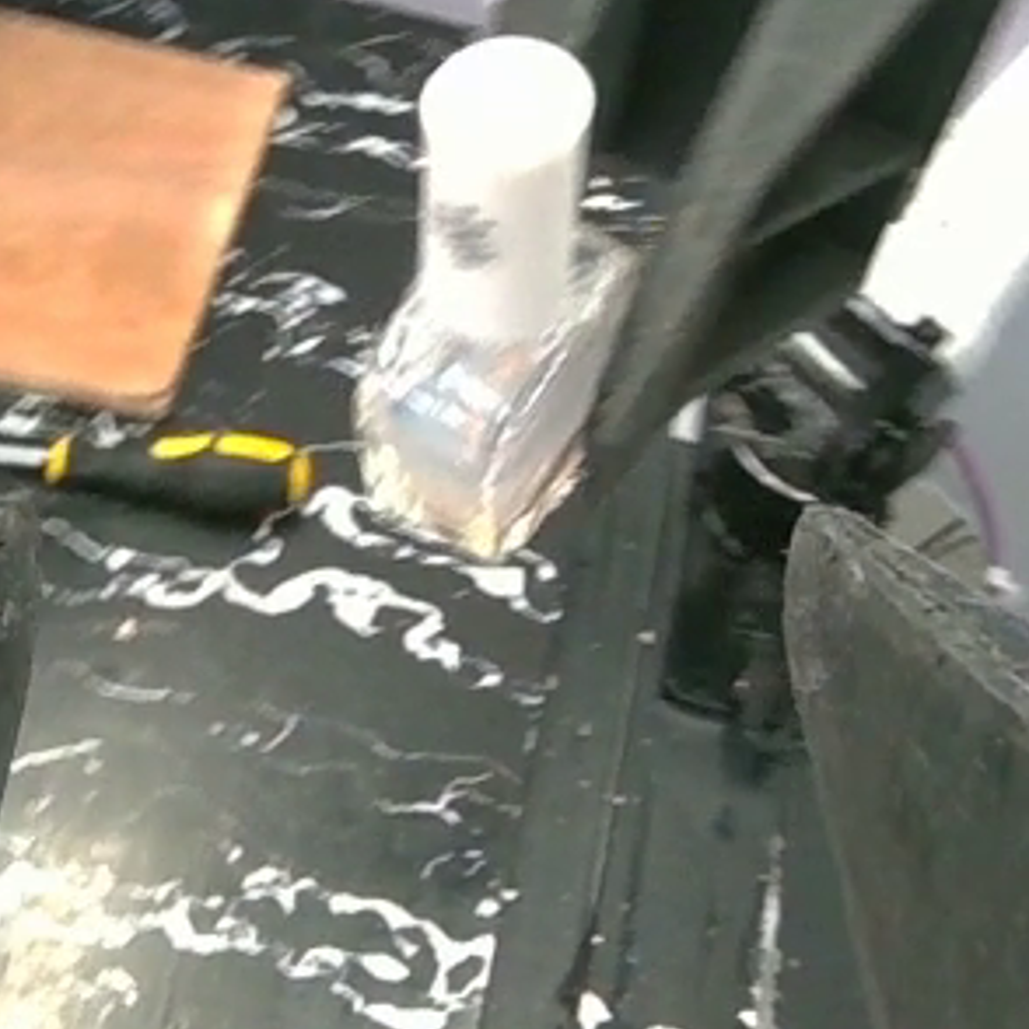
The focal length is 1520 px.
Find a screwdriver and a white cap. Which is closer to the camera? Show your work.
Screwdriver: at (211, 474), depth: about 61.2 cm
White cap: at (512, 103), depth: about 14.3 cm
Compare the depths: 14.3 < 61.2
Answer: white cap
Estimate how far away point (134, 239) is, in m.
0.704
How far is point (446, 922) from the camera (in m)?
0.536
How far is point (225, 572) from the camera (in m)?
0.612
